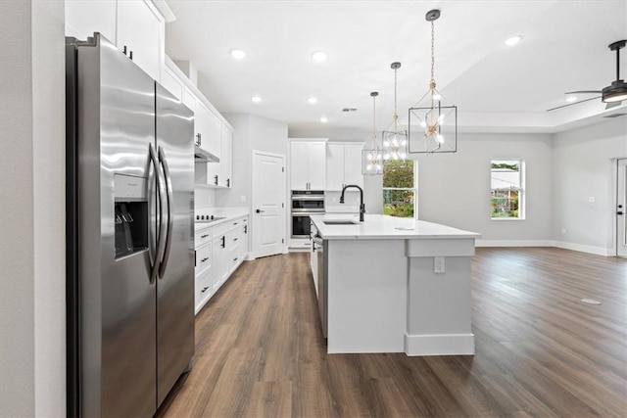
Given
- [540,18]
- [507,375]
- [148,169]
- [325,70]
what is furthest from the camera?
[325,70]

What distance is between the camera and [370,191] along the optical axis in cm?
729

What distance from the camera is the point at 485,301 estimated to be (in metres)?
3.45

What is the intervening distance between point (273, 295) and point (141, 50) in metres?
2.78

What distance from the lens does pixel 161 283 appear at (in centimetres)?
155

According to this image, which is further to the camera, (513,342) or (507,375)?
(513,342)

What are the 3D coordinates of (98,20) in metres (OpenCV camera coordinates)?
(-1.13, -1.00, 1.60)

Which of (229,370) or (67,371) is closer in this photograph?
(67,371)

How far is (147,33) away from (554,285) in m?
5.30

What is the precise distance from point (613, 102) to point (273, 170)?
539 centimetres

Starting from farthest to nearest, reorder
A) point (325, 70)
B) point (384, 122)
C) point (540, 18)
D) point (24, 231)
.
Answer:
point (384, 122), point (325, 70), point (540, 18), point (24, 231)

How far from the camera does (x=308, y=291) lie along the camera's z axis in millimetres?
3865

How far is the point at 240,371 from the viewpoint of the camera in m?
2.06

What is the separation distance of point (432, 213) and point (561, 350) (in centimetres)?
538

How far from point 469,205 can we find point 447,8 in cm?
571

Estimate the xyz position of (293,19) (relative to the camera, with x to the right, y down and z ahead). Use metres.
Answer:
(-0.19, -1.83, 2.92)

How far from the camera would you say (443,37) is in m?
3.28

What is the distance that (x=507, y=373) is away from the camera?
6.63 feet

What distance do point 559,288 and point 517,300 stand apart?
96cm

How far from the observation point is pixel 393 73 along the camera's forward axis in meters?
4.21

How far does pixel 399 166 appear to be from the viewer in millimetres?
7531

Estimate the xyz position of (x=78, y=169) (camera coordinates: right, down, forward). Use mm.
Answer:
(-842, -141, 1090)

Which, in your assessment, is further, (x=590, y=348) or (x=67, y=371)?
(x=590, y=348)
